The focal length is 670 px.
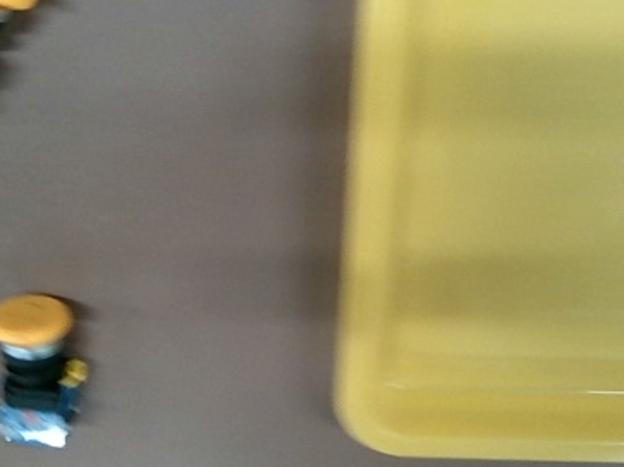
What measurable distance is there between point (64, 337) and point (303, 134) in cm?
16.5

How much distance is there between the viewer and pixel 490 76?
293 mm

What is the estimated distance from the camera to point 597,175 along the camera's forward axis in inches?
12.22

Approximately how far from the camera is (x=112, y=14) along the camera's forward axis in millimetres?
284

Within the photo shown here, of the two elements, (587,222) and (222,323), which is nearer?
(587,222)

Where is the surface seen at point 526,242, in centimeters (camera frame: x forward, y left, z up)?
(32.3, -10.4, -0.5)

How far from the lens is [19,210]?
0.317 m

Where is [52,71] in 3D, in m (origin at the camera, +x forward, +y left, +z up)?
(0.293, 0.114, 0.071)

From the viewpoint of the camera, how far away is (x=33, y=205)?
1.036ft

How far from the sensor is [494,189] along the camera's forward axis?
0.313 metres

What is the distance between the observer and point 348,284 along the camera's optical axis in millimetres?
307

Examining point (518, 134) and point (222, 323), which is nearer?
point (518, 134)

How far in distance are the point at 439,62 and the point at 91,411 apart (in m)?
0.256

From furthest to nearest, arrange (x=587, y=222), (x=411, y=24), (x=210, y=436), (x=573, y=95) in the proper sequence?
(x=210, y=436) > (x=587, y=222) > (x=573, y=95) > (x=411, y=24)

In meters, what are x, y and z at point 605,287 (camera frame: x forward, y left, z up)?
(0.333, -0.147, -0.027)

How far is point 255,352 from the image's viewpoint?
1.143 feet

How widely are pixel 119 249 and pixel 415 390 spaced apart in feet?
0.558

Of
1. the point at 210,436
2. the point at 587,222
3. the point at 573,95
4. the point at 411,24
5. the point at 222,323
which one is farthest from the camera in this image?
the point at 210,436

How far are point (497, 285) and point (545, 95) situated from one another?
0.095m

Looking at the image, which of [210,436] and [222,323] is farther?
[210,436]

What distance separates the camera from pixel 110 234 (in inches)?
12.68

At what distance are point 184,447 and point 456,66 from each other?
249mm

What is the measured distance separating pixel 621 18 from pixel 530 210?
9.0 centimetres
